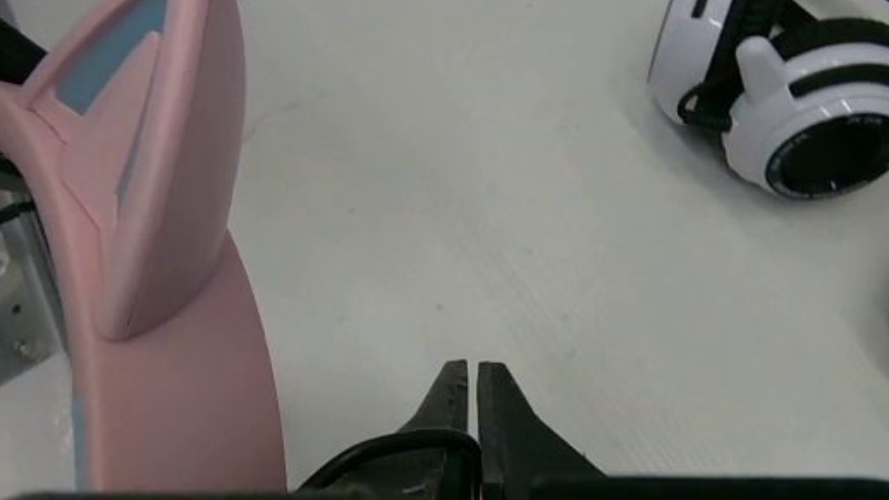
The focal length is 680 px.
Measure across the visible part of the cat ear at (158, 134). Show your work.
Real size ~ 2.8 cm
Opposite edges: (62, 168), (242, 106)
Size in pixels = sqrt((242 - 62)**2 + (168 - 106)**2) = 190 px
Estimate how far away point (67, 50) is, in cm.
10.0
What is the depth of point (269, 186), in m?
0.43
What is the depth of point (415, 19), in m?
0.47
